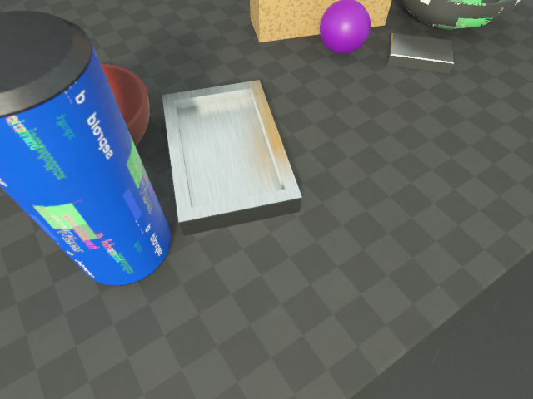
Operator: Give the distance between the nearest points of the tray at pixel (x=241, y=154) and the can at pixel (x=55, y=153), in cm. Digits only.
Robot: 0.7
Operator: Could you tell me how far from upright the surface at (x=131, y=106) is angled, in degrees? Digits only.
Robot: 35
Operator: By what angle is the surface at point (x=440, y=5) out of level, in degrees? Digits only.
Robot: 87
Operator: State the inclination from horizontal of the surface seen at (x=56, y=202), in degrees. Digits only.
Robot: 90
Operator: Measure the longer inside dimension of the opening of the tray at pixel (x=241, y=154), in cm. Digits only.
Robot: 9.7
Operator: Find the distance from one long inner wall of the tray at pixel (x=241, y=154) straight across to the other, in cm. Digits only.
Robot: 5.8
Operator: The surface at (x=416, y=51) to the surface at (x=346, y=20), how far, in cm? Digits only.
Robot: 6.8
